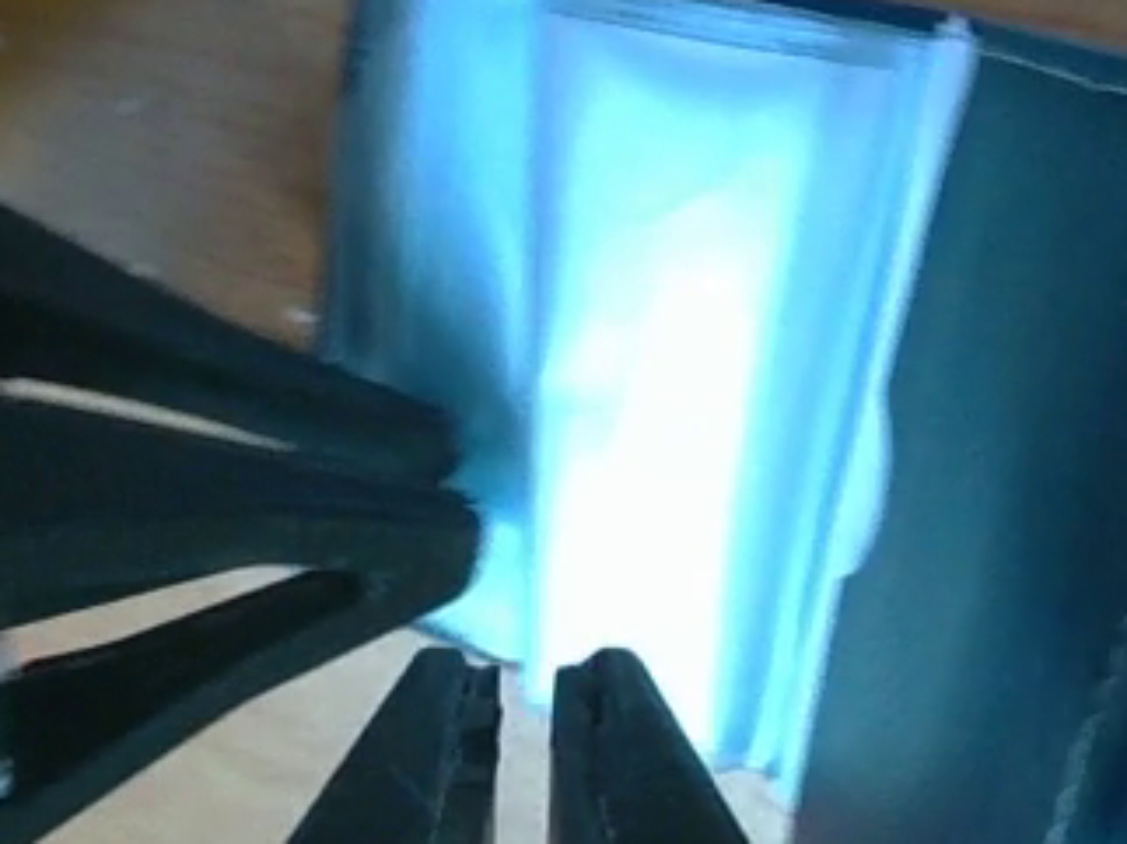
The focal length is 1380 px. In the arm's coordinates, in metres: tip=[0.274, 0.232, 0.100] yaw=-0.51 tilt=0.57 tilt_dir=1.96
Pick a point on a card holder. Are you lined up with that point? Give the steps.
Card holder: at (1058, 817)
Where the gripper would land: (836, 423)
Offset right in the image ~ 0.029 m
Offset up in the image ~ -0.037 m
Image right, in the arm's axes = (cos(yaw), sin(yaw)) = (cos(-0.51), sin(-0.51)) = (0.873, -0.488)
Image up, in the arm's axes = (-sin(yaw), cos(yaw)) = (0.488, 0.873)
Move = offset right * image right + offset up * image up = 0.029 * (0.873, -0.488) + (-0.037) * (0.488, 0.873) = (0.007, -0.046) m
New position = tip + move = (0.274, 0.232) + (0.007, -0.046) = (0.281, 0.186) m
Distance to move = sqrt(0.007**2 + (-0.046)**2) = 0.047 m
Lined up (within 0.02 m)? 0.047 >= 0.02, so no
